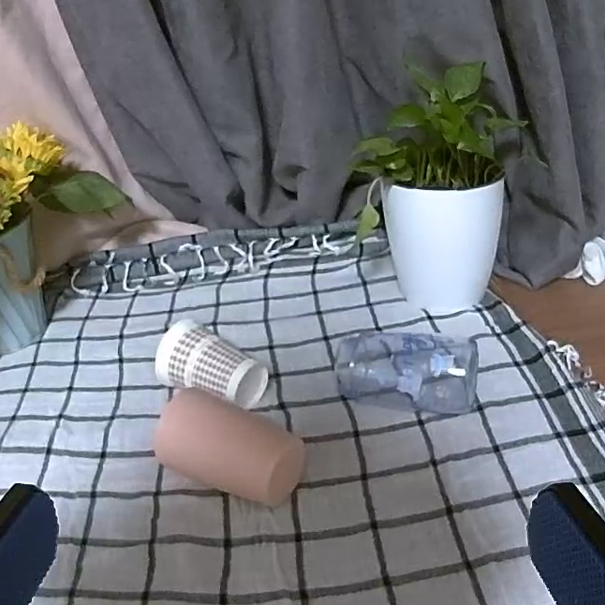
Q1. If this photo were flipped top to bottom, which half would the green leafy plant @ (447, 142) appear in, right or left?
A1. right

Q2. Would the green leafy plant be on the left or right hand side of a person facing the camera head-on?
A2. left

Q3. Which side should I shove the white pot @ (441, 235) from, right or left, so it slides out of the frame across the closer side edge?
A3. left

